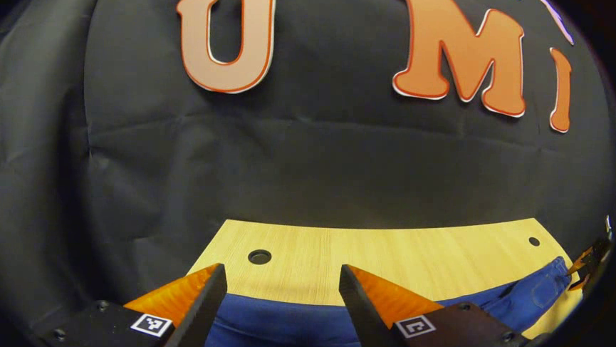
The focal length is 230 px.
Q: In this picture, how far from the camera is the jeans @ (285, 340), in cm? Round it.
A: around 27cm
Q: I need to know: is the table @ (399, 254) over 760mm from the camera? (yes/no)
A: no
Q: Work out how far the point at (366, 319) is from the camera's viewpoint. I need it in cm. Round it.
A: around 9cm
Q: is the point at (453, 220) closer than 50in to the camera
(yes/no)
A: yes
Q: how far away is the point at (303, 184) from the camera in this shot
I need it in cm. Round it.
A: around 52cm
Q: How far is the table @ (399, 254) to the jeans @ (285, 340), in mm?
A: around 359mm
